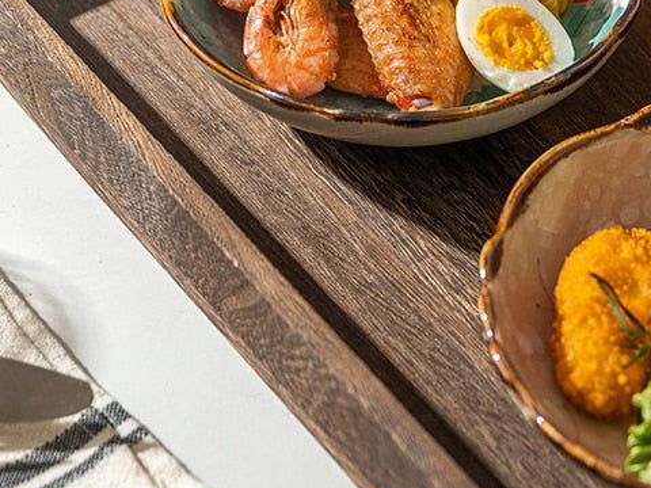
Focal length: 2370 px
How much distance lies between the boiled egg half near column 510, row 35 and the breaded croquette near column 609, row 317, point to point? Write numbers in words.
seven inches
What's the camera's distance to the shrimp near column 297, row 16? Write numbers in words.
thirty-nine inches
